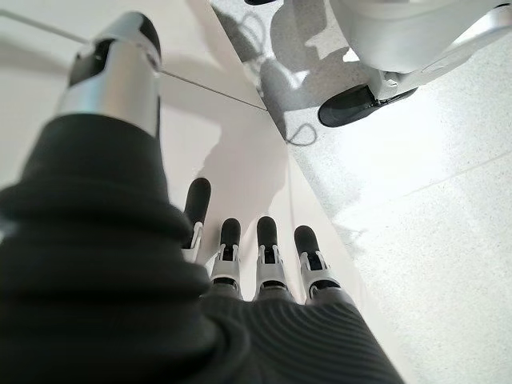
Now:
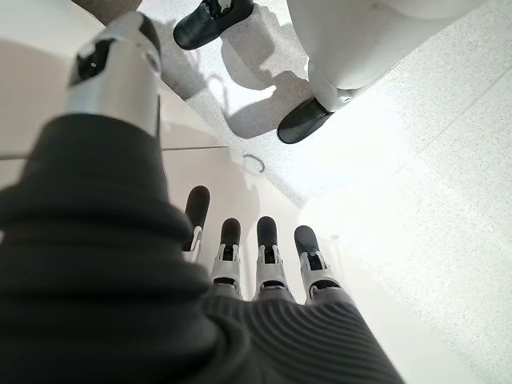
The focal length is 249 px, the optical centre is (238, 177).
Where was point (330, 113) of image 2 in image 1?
[379, 103]
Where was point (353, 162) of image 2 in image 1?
[384, 163]
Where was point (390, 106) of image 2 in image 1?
[445, 117]
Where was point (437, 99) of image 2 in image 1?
[500, 124]
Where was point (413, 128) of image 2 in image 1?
[462, 147]
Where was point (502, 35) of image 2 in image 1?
out of view
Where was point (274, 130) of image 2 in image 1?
[315, 108]
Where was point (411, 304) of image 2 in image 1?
[391, 315]
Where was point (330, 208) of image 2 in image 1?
[343, 201]
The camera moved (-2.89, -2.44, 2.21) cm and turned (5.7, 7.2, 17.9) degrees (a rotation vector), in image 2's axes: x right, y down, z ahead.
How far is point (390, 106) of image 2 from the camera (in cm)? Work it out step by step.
In image 1: (445, 117)
Lens distortion: too large to triangulate
Depth by eye ≈ 54.4 cm
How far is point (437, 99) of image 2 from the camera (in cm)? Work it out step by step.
In image 1: (500, 124)
Lens distortion: too large to triangulate
Depth by eye ≈ 53.0 cm
